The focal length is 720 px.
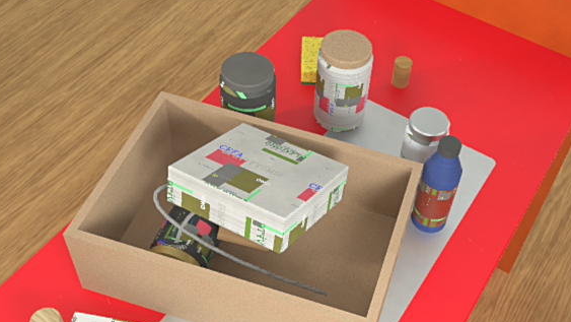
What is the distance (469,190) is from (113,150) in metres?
1.21

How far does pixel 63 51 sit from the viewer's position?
2287 millimetres

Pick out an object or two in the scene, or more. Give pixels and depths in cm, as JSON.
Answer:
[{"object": "box", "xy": [258, 186], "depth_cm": 86.0}]

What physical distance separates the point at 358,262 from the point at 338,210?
0.09 metres

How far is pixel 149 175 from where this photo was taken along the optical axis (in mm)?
1043

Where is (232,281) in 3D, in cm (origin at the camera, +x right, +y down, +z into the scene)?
(-6.0, 13.8, 83.1)

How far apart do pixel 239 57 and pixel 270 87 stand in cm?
6.3

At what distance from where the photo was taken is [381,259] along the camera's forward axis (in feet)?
3.26

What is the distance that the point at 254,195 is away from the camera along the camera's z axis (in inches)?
33.15

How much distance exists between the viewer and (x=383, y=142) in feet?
3.75

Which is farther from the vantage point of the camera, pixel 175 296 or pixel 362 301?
pixel 362 301

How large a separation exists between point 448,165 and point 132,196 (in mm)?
431

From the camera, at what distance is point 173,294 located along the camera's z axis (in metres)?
0.89

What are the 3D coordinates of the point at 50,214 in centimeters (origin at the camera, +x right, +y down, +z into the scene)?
(-59.3, 13.7, 188.0)

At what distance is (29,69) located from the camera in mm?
2228

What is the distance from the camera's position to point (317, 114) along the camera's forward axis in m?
1.15
